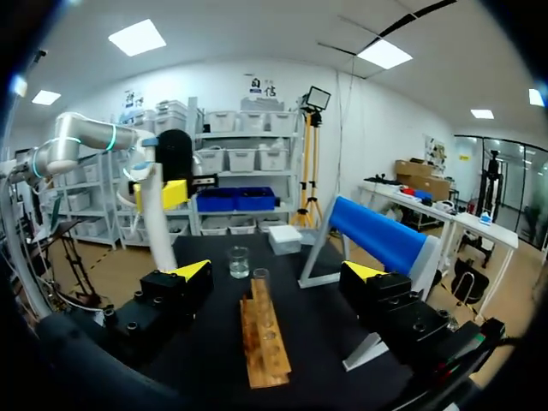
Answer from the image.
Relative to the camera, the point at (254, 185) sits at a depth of 2.448m.
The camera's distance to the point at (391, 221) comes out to 0.249m.
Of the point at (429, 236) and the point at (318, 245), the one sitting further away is the point at (318, 245).
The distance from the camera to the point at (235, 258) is 0.485m.
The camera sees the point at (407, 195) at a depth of 1.699m.
